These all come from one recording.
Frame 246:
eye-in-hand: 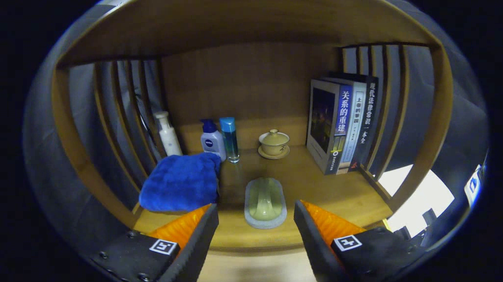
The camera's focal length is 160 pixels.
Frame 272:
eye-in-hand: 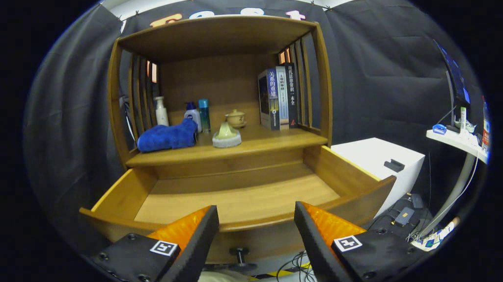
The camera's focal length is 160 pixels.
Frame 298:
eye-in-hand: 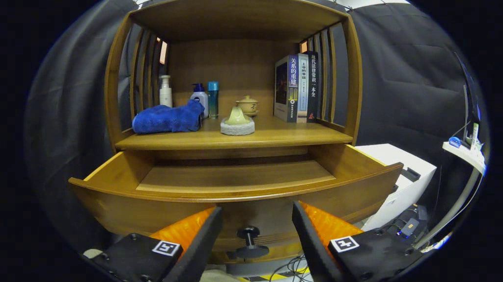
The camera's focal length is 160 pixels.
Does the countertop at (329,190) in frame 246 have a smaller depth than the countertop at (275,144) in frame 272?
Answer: Yes.
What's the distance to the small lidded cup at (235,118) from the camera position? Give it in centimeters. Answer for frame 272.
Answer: 61.3 cm.
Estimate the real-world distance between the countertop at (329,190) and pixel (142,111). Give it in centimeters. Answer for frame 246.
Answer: 49.1 cm.
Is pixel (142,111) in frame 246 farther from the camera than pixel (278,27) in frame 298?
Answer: No.
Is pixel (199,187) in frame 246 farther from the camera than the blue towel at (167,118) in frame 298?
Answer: No.
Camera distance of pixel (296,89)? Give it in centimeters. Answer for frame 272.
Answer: 52.4 cm.
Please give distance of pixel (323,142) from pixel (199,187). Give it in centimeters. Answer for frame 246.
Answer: 30.2 cm.
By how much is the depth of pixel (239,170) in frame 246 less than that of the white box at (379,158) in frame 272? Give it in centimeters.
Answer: 9.3 cm.
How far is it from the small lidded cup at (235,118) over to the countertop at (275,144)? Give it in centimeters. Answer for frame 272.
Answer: 27.1 cm.
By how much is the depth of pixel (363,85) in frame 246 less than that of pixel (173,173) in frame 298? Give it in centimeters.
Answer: 14.0 cm.
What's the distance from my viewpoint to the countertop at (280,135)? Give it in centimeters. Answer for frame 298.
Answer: 33.6 cm.
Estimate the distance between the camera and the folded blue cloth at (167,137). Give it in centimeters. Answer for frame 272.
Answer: 39.4 cm.
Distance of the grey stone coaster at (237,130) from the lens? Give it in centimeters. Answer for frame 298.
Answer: 33.1 cm.
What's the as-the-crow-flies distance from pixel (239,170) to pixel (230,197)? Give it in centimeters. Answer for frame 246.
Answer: 10.8 cm.
